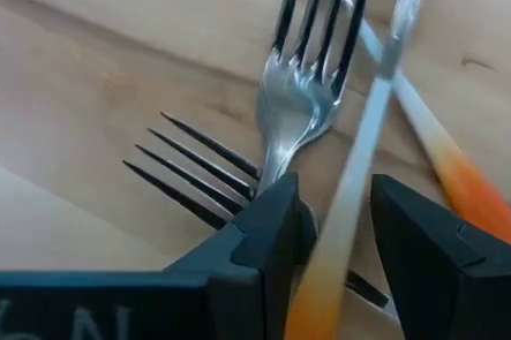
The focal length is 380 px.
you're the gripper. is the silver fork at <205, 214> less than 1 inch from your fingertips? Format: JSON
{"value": false}
